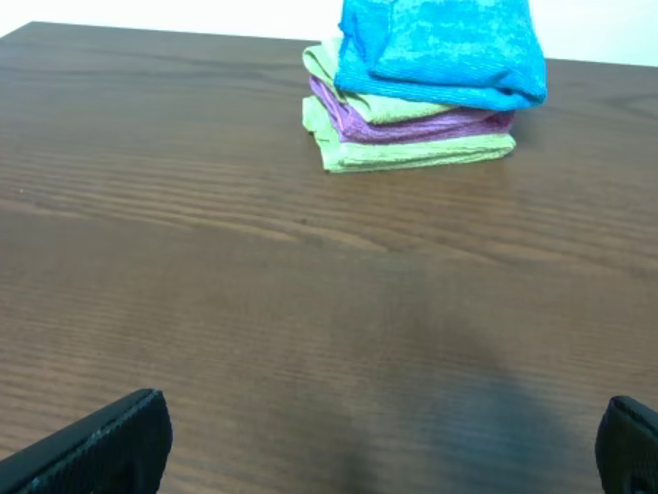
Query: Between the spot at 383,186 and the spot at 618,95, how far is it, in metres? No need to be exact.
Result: My estimate is 0.30 metres.
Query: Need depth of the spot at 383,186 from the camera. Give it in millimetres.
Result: Estimated at 364 millimetres.
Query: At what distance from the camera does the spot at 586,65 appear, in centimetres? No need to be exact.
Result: The depth is 51 centimetres.
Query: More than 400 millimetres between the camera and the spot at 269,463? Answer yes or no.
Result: No.
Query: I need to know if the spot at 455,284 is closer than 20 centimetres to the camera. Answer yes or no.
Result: No.
